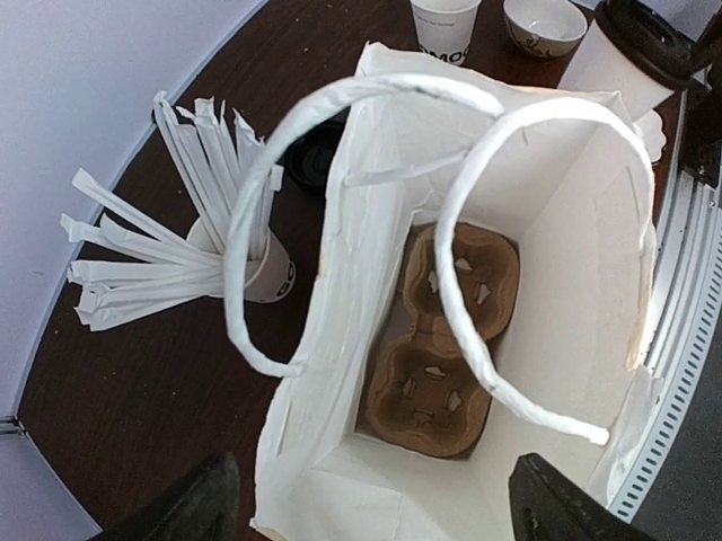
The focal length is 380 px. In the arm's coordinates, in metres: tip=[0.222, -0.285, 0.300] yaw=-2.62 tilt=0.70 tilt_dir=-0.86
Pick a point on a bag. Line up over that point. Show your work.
Bag: pixel (575, 228)
Where the gripper would land: (417, 406)
Offset right in the image ≈ 0.103 m
Offset up in the image ≈ 0.108 m
Image right, in the arm's axes = (cos(yaw), sin(yaw)) = (cos(-2.62), sin(-2.62)) = (-0.867, -0.498)
Image up, in the arm's axes = (-sin(yaw), cos(yaw)) = (0.498, -0.867)
Move = offset right × image right + offset up × image up = 0.103 × (-0.867, -0.498) + 0.108 × (0.498, -0.867) = (-0.036, -0.145) m
Goal = tip + move = (0.222, -0.285) + (-0.036, -0.145) = (0.186, -0.430) m
Length of the move = √((-0.036)² + (-0.145)²) = 0.149 m
Lined up before the move (within 0.02 m)? 0.149 ≥ 0.02, so no
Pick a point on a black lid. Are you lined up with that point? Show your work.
Black lid: pixel (645, 38)
Where the gripper would land: (417, 406)
Offset right in the image ≈ 0.166 m
Offset up in the image ≈ 0.219 m
Image right, in the arm's axes = (cos(yaw), sin(yaw)) = (cos(-2.62), sin(-2.62)) = (-0.867, -0.498)
Image up, in the arm's axes = (-sin(yaw), cos(yaw)) = (0.498, -0.867)
Move = offset right × image right + offset up × image up = 0.166 × (-0.867, -0.498) + 0.219 × (0.498, -0.867) = (-0.035, -0.273) m
Goal = tip + move = (0.222, -0.285) + (-0.035, -0.273) = (0.187, -0.558) m
Length of the move = √((-0.035)² + (-0.273)²) = 0.275 m
Lined up (within 0.02 m)? 0.275 ≥ 0.02, so no
